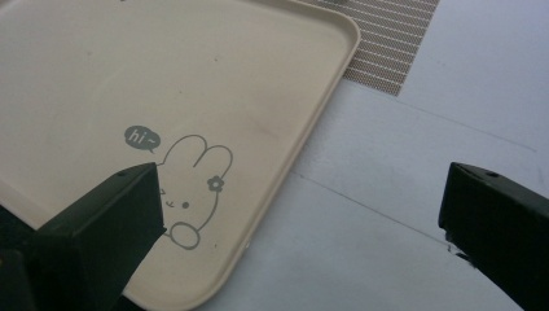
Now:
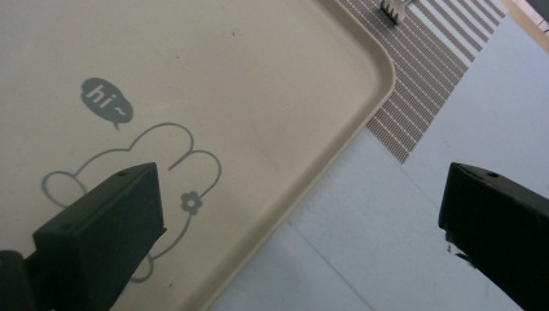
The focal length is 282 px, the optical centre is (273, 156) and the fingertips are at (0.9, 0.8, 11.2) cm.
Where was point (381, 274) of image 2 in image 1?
[405, 193]
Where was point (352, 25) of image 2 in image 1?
[309, 10]
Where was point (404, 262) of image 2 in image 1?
[427, 176]
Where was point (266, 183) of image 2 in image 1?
[270, 152]
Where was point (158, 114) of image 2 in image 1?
[177, 133]
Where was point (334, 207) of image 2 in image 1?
[339, 152]
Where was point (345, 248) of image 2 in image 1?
[359, 181]
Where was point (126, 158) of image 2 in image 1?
[162, 169]
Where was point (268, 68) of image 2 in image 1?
[249, 71]
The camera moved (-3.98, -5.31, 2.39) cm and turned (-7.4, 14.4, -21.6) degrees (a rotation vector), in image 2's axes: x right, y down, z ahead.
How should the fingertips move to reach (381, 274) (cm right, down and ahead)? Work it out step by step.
Same point in image 1: (405, 193)
Lens distortion: small
With the camera's turn undone = (405, 193) rotated by (7.4, -14.4, 21.6) degrees = (312, 185)
Shift in y = 185 - 274 = -89 px
Pixels from centre = 185 - 156 = 29 px
Depth = (focal length · move down - pixels from centre · move ahead) / shift = (282 · (-5.31) - 29 · 2.39) / (-89) = (-1497.42 - 69.31) / (-89) = -1566.73 / (-89) = 17.6 cm
Right of the camera = (x - centre x) · depth / focal length = (381 - 273) · 17.6 / 282 = 6.7 cm
Down from the camera = (y - centre y) · depth / focal length = (274 - 156) · 17.6 / 282 = 7.4 cm
Offset = (right, down, depth) - fingertips = (6.7, 7.4, 17.6) - (0.9, 0.8, 11.2) = (5.8, 6.6, 6.4) cm
Would the fingertips close on that exact spot? no
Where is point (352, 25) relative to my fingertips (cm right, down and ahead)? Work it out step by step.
Same point in image 1: (309, 10)
Lens distortion: small
With the camera's turn undone = (309, 10) rotated by (7.4, -14.4, 21.6) degrees = (300, -22)
Shift in x = 300 - 352 = -52 px
Pixels from centre = 300 - 273 = 27 px
Depth = (focal length · move right - pixels from centre · move ahead) / shift = (282 · (-3.98) - 27 · 2.39) / (-52) = (-1122.36 - 64.53) / (-52) = -1186.89 / (-52) = 22.8 cm
Right of the camera = (x - centre x) · depth / focal length = (352 - 273) · 22.8 / 282 = 6.4 cm
Down from the camera = (y - centre y) · depth / focal length = (25 - 156) · 22.8 / 282 = -10.6 cm
Offset = (right, down, depth) - fingertips = (6.4, -10.6, 22.8) - (0.9, 0.8, 11.2) = (5.5, -11.4, 11.6) cm
Would the fingertips close on that exact spot? no
